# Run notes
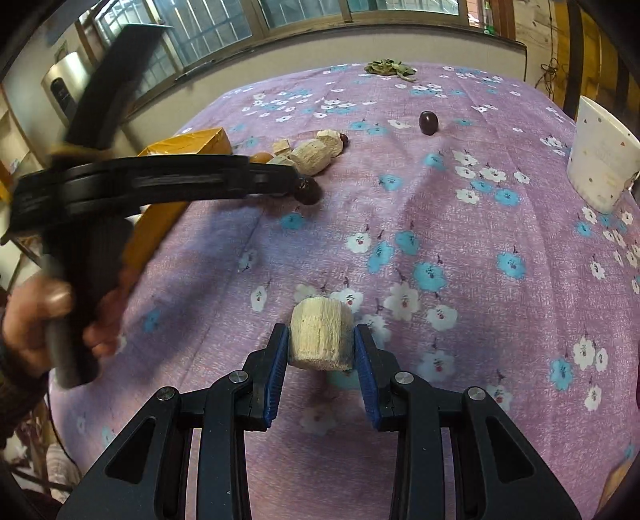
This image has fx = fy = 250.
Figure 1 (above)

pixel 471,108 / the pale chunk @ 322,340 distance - 38.0 centimetres
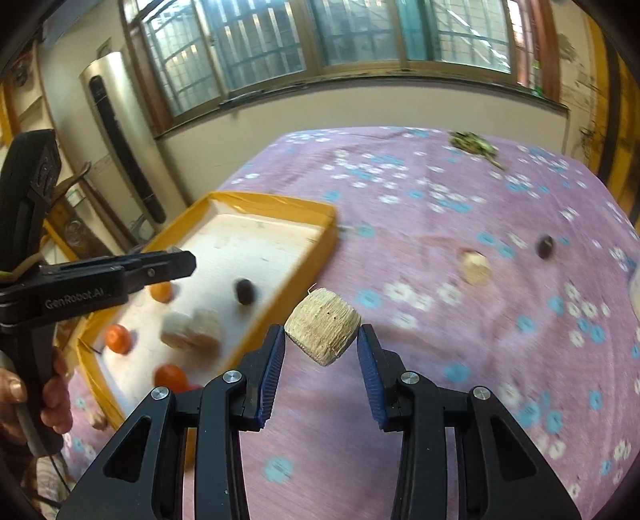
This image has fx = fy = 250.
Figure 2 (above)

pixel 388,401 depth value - 6.6 centimetres
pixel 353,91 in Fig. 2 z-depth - 96.8 centimetres
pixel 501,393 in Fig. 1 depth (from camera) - 9.3 centimetres
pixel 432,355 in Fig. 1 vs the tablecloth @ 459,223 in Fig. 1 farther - the tablecloth @ 459,223 in Fig. 1
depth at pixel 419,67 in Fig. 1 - 39.4 centimetres
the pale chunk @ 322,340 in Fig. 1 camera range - 10.1 centimetres
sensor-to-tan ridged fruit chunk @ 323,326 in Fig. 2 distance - 11.2 centimetres
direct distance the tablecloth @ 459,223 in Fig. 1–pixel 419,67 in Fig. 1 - 50.8 centimetres
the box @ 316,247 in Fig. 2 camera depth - 23.5 centimetres
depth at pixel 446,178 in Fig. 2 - 33.7 centimetres
